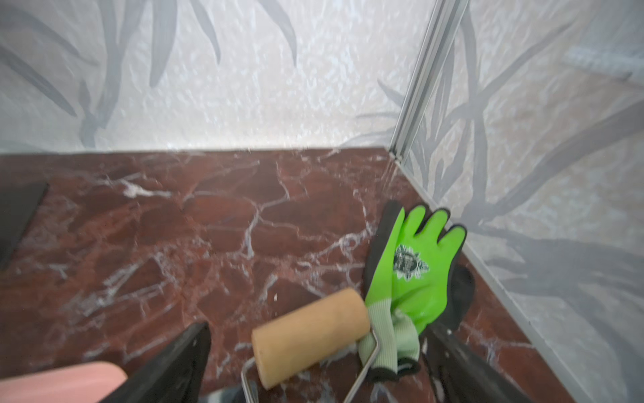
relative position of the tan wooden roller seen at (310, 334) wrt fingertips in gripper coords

It's 0.2 inches to the left, 3.1 inches down and 2.1 inches forward.

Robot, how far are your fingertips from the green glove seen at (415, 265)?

The green glove seen at (415, 265) is 7.8 inches away.

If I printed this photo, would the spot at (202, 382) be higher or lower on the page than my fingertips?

The spot at (202, 382) is lower in the photo.

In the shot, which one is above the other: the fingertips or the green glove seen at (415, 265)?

The green glove seen at (415, 265) appears above the fingertips in the shot.

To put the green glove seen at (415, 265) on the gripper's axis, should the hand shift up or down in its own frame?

In the tool frame, the vertical direction toward the green glove seen at (415, 265) is down.

